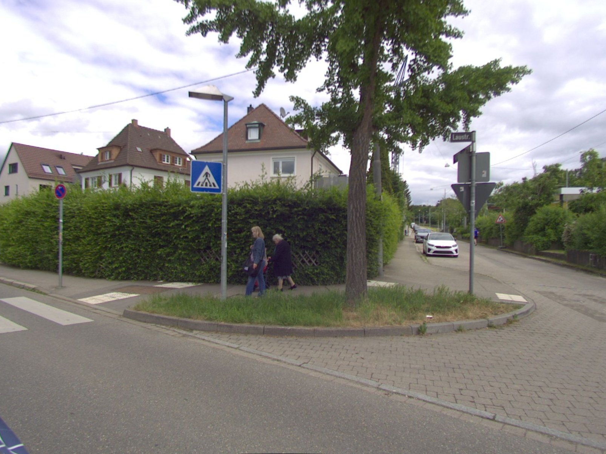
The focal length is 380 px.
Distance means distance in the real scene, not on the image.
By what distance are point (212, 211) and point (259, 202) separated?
135 cm

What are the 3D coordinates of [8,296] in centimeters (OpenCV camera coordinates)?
(-719, 166, 890)

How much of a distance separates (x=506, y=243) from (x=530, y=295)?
25.5m

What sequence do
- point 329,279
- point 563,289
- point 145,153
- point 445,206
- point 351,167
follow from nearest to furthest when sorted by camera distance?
1. point 351,167
2. point 329,279
3. point 563,289
4. point 145,153
5. point 445,206

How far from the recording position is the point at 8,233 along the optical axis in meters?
17.3

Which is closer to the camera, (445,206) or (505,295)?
(505,295)

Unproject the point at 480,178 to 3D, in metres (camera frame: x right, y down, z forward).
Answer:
(3.58, -0.95, 7.82)

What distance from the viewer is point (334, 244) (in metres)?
10.4

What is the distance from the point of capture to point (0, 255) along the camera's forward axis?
59.3ft

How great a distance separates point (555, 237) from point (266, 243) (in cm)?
2314

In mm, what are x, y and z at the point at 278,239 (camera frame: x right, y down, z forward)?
(-623, 307, 9444)

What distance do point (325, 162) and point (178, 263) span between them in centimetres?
2278

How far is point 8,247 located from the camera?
56.2 ft

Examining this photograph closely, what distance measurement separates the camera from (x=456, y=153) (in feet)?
27.5

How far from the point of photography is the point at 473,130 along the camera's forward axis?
782cm

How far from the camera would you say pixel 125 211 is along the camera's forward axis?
36.9ft

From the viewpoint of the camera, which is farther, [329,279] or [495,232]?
[495,232]

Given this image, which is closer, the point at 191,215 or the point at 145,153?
the point at 191,215

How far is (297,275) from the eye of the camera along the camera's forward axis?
10.0 meters

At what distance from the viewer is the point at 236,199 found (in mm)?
10430

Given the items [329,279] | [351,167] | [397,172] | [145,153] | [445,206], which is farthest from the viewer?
[445,206]

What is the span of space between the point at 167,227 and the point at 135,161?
2925cm

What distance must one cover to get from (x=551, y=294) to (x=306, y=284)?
6343 millimetres
